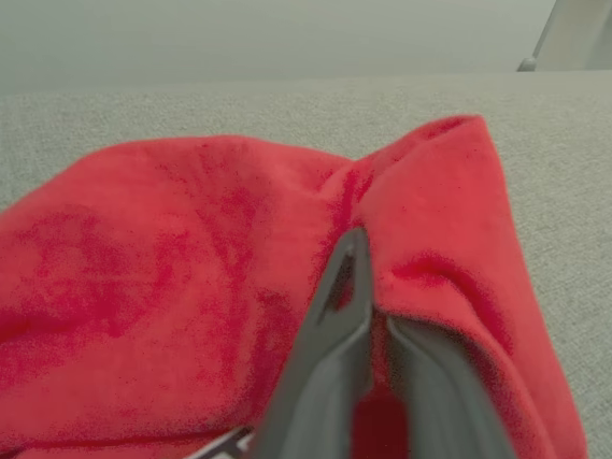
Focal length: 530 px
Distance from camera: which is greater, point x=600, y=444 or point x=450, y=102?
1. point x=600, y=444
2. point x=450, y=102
2
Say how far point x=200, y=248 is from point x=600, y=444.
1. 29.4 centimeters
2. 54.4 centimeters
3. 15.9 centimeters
3
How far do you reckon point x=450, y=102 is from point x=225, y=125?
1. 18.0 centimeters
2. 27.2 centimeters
1
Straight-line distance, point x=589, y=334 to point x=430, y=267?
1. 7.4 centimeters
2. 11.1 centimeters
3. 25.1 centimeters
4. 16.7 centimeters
4
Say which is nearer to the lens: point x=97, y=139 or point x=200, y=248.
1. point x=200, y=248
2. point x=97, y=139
1
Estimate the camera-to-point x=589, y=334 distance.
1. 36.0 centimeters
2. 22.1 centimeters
2
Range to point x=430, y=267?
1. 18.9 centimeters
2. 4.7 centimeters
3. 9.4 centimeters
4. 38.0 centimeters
3
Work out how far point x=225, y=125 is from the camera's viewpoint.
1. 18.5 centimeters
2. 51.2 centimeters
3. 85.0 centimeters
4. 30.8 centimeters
4
